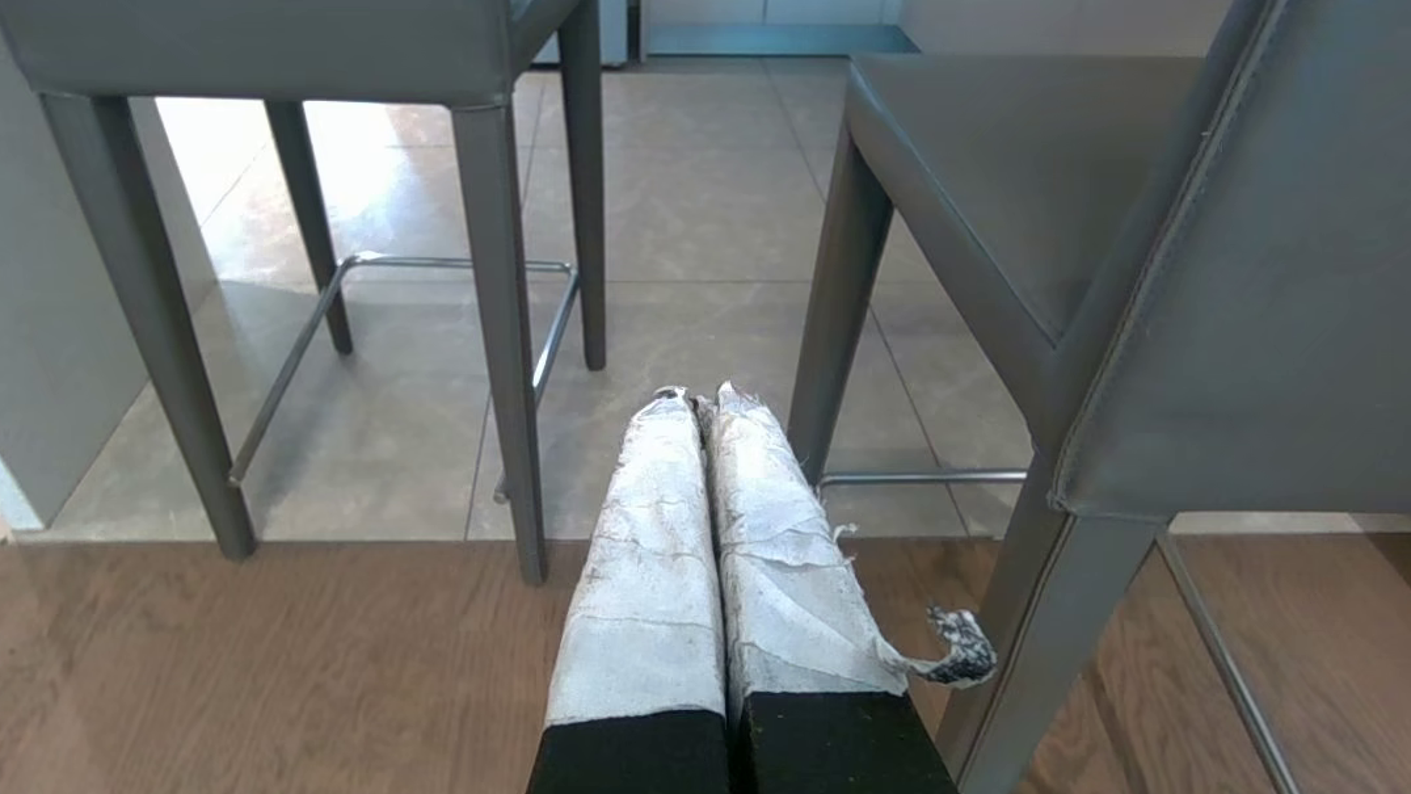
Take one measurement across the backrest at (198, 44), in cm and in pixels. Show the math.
Real size ≈ 36.3 cm
Opposite edges: (9, 44), (509, 44)
Size in pixels = 509 − 9 = 500 px
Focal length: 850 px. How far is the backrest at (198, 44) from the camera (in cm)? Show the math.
Depth = focal length × real size / size in pixels = 850 × 36.3 / 500 = 61.7 cm
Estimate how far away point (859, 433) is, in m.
1.137
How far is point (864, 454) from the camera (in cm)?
110.7
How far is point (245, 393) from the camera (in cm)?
119.1
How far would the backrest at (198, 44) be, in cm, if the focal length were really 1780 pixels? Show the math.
Depth = focal length × real size / size in pixels = 1780 × 36.3 / 500 = 129.2 cm
